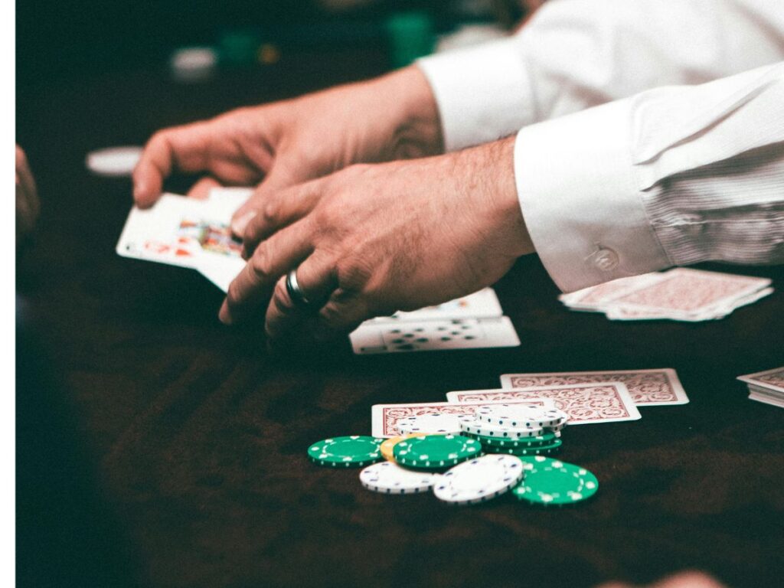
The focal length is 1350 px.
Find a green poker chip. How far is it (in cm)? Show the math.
Position in the image: (516, 441)
Edges: (466, 436), (558, 439)
Apparent size = √((558 - 466)² + (439 - 436)²) = 92 px
Physical size ≈ 3.9 cm
Depth = focal length × physical size / apparent size = 1350 × 3.9 / 92 = 57.2 cm
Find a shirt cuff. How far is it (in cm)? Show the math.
Position in the image: (585, 198)
Edges: (563, 117), (607, 280)
Apparent size = √((607 - 563)² + (280 - 117)²) = 169 px
Physical size ≈ 7.8 cm
Depth = focal length × physical size / apparent size = 1350 × 7.8 / 169 = 62.3 cm
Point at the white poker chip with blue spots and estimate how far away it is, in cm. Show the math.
Position in the image: (521, 416)
Edges: (476, 413), (568, 417)
Apparent size = √((568 - 476)² + (417 - 413)²) = 92 px
Physical size ≈ 4.0 cm
Depth = focal length × physical size / apparent size = 1350 × 4.0 / 92 = 58.7 cm
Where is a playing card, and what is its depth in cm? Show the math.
Position in the image: (565, 400)
Edges: (449, 393), (635, 406)
Apparent size = √((635 - 449)² + (406 - 393)²) = 186 px
Physical size ≈ 8.6 cm
Depth = focal length × physical size / apparent size = 1350 × 8.6 / 186 = 62.4 cm
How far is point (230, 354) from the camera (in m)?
0.680
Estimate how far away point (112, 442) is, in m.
0.583
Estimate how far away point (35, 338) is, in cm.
71.6
